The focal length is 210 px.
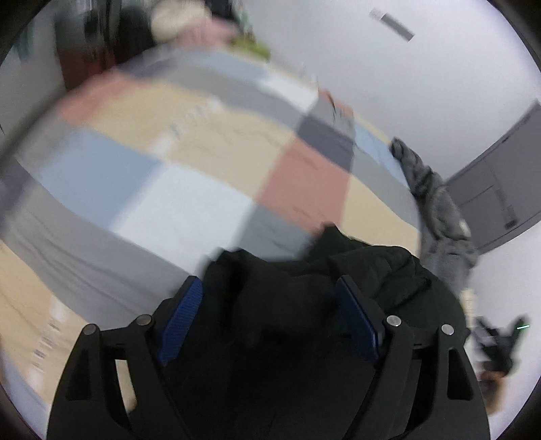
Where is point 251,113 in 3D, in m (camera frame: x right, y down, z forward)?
(-0.040, -0.261, 0.443)

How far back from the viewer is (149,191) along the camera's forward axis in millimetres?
291

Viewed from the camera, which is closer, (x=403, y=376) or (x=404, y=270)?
(x=403, y=376)

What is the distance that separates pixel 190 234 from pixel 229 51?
0.723 meters

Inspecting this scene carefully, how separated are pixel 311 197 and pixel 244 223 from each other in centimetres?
15.3

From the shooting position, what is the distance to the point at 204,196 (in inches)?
12.75

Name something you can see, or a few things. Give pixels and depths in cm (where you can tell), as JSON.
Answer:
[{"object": "black jacket", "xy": [304, 298]}, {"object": "patchwork bed cover", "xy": [175, 189], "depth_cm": 30.9}]

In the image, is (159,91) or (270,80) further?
(270,80)

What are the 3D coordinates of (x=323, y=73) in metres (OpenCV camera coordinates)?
(0.430, -1.160, 1.262)

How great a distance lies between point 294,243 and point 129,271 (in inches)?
10.33

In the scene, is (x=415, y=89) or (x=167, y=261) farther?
(x=415, y=89)

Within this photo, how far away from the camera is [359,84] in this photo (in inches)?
48.28

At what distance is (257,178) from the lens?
375 mm

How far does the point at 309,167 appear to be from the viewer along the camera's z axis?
0.442m

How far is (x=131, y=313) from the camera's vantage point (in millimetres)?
212

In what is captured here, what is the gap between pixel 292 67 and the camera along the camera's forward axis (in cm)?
130.0

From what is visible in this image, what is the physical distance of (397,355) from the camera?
49mm

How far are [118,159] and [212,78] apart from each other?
1.180 ft
